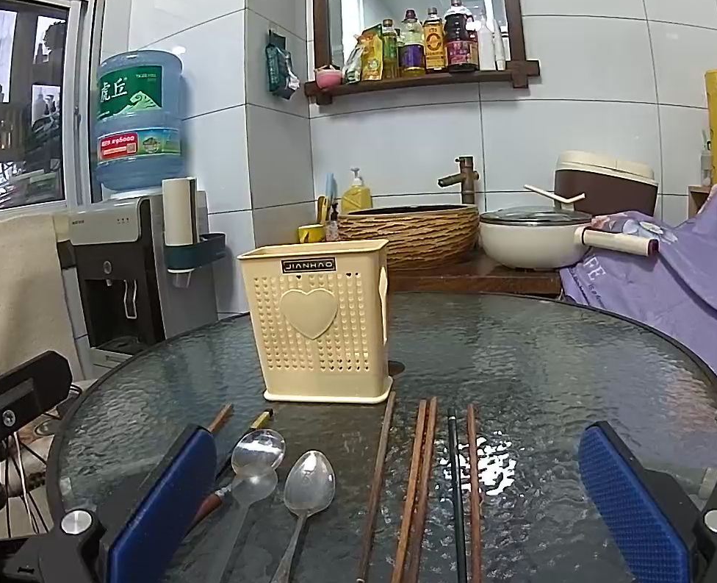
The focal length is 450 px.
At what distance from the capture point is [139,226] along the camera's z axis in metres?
1.02

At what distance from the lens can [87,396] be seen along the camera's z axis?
19.59 inches

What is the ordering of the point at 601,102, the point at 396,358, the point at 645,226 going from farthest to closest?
the point at 601,102
the point at 645,226
the point at 396,358

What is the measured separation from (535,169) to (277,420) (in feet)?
3.99

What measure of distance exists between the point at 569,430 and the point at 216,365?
17.69 inches

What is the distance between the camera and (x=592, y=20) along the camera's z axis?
3.727 feet

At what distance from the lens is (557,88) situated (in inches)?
48.75

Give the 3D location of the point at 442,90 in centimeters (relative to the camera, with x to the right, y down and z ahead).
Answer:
(26.7, -66.0, 136.5)

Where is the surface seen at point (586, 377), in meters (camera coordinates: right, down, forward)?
(0.251, 0.096, 0.449)

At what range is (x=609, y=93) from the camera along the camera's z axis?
1183 mm

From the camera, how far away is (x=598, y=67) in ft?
3.85

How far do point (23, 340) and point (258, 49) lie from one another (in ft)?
3.49

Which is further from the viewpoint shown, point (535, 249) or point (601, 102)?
point (601, 102)

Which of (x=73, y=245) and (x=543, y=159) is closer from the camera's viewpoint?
(x=73, y=245)

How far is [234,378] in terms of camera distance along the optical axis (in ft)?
1.77

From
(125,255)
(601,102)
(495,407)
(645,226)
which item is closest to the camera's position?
(495,407)

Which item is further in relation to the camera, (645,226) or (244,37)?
(244,37)

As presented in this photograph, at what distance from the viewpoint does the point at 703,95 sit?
1.06 meters

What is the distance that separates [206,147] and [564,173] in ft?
3.35

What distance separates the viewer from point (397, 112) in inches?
56.31

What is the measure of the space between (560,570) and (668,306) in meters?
0.74

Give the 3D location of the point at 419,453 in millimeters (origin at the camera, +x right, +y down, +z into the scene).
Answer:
(48, 131, 348)

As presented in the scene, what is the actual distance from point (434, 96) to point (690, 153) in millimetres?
882
